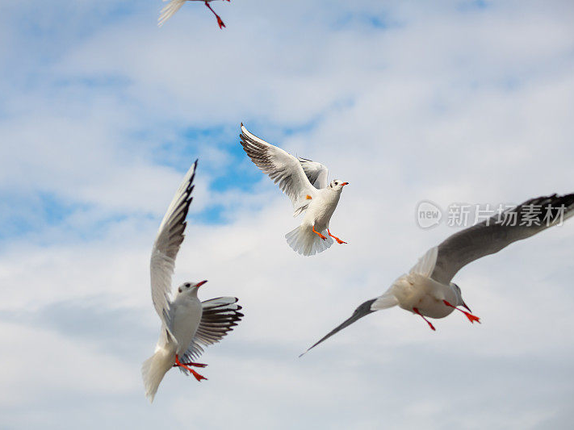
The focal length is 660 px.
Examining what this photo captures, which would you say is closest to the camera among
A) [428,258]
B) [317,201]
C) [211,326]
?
[428,258]

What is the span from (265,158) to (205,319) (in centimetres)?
249

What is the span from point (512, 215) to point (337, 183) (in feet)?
8.79

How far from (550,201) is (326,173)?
12.5 ft

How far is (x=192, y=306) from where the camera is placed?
16.1ft

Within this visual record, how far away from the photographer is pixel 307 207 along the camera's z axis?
735 centimetres

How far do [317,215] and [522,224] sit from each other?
9.24 feet

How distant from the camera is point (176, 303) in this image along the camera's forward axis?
487 cm

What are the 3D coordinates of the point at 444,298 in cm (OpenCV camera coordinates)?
(102, 54, 429)

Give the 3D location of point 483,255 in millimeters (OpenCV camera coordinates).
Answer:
(1405, 288, 4725)

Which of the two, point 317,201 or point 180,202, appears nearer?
point 180,202

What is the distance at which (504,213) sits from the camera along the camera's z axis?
4.50m

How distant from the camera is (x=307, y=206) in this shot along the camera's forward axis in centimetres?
730

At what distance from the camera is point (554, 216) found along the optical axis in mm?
4585

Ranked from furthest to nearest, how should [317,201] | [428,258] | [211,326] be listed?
[317,201], [211,326], [428,258]

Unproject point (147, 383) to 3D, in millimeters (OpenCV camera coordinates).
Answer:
(-1037, 1252, 4863)

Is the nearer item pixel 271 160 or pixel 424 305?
pixel 424 305

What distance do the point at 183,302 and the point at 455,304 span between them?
1953 millimetres

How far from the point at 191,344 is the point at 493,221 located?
107 inches

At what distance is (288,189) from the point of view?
750 cm

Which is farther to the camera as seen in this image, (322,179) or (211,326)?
(322,179)

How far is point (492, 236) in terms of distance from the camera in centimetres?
460

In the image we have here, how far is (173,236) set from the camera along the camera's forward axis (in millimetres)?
4501
